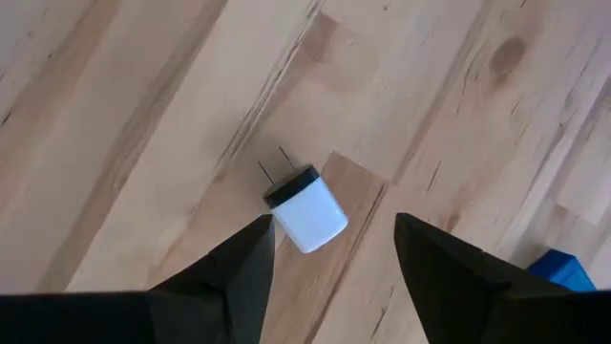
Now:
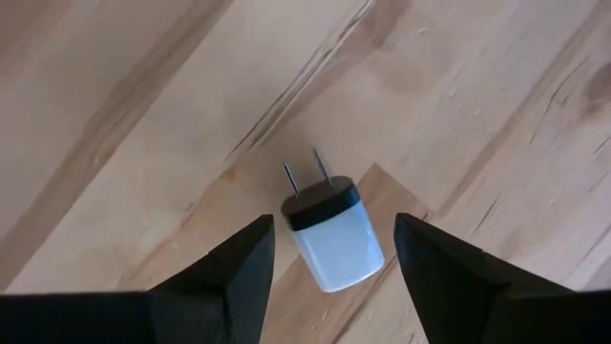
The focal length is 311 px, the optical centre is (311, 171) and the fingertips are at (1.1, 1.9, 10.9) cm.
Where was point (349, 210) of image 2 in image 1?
[311, 185]
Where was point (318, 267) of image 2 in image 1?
[294, 232]
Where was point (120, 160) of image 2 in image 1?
[135, 180]
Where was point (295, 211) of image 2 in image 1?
[270, 194]
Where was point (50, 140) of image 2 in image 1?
[81, 173]
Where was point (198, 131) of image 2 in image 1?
[189, 150]
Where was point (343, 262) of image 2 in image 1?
[314, 225]
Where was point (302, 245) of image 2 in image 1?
[279, 218]
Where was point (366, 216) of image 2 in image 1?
[326, 188]
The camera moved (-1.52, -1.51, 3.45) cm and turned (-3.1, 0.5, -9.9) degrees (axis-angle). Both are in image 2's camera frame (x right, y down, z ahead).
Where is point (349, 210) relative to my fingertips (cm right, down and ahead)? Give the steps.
In image 1: (311, 185)
Lens distortion: small
Without the rotation = (311, 185) rotated by (3.1, -0.5, 9.9) degrees = (307, 168)
Parallax in x = 307 − 349 = -42 px
Pixels from centre = 307 − 311 = -4 px
Depth = (focal length × move right − pixels from centre × move ahead) / parallax = (311 × (-1.52) − (-4) × 3.45) / (-42) = (-472.72 − (-13.8)) / (-42) = -458.92 / (-42) = 10.9 cm
Right of the camera = (x − centre x) × depth / focal length = (349 − 311) × 10.9 / 311 = 1.3 cm
Down from the camera = (y − centre y) × depth / focal length = (210 − 171) × 10.9 / 311 = 1.4 cm
Offset = (right, down, depth) − fingertips = (1.3, 1.4, 10.9) − (1.1, 1.9, 10.9) = (0.2, -0.5, 0.0) cm
Would closing now pinch that exact spot? yes
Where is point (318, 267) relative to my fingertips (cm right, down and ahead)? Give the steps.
In image 1: (294, 232)
Lens distortion: small
Without the rotation = (294, 232) rotated by (3.1, -0.5, 9.9) degrees = (283, 211)
Parallax in y = 211 − 267 = -56 px
Pixels from centre = 211 − 171 = 40 px
Depth = (focal length × move down − pixels from centre × move ahead) / parallax = (311 × (-1.51) − 40 × 3.45) / (-56) = (-469.61 − 138) / (-56) = -607.61 / (-56) = 10.9 cm
Right of the camera = (x − centre x) × depth / focal length = (318 − 311) × 10.9 / 311 = 0.2 cm
Down from the camera = (y − centre y) × depth / focal length = (267 − 171) × 10.9 / 311 = 3.4 cm
Offset = (right, down, depth) − fingertips = (0.2, 3.4, 10.9) − (1.1, 1.9, 10.9) = (-0.9, 1.5, 0.0) cm
Would closing now pinch that exact spot? maybe
